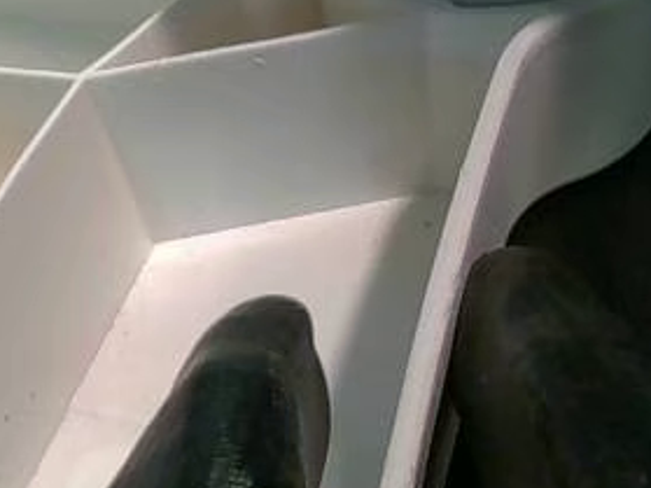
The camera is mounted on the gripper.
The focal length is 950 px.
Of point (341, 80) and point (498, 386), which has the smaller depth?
point (498, 386)

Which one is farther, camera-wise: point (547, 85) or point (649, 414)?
point (547, 85)

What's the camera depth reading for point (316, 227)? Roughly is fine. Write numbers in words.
fifteen centimetres

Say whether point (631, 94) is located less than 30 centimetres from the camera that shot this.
yes

